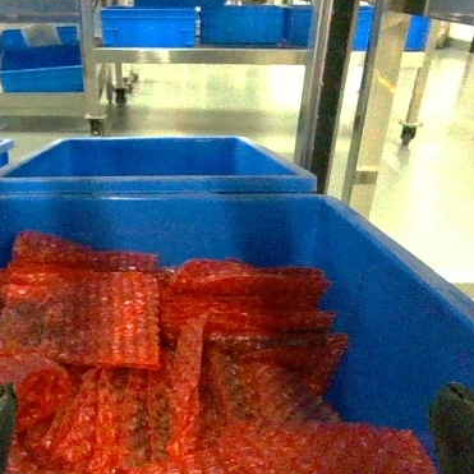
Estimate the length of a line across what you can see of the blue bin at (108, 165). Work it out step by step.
True size ≈ 35.1 cm
Edges: (6, 166), (293, 164)
Apparent size = √((293 − 6)² + (166 − 164)²) = 287 px
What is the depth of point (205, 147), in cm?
94.9
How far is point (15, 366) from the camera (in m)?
0.337
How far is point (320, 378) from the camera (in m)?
0.432
